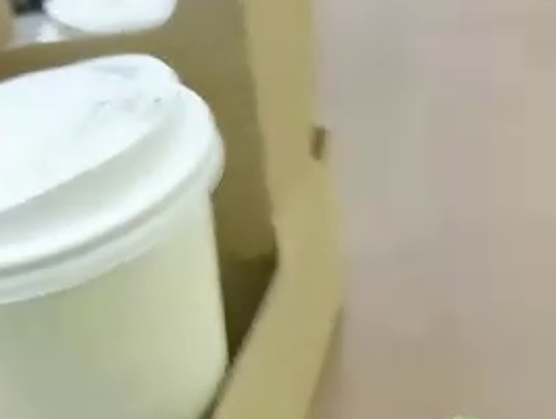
the spot at x=30, y=242 distance to camera (inches) = 6
the spot at x=332, y=349 camera range (inches) = 13
the spot at x=107, y=236 distance from viewpoint (inches) = 6
the spot at x=388, y=217 distance from the spot at x=107, y=236 (inches) = 11
Euclidean distance the spot at x=440, y=78 to the spot at x=67, y=317 (inches) = 17
the spot at x=388, y=217 distance from viewpoint (inches) = 16
Euclidean distance the spot at x=538, y=386 to the spot at x=30, y=242 (inches) = 9
the spot at x=440, y=78 vs the spot at x=67, y=317 nearer camera = spot at x=67, y=317
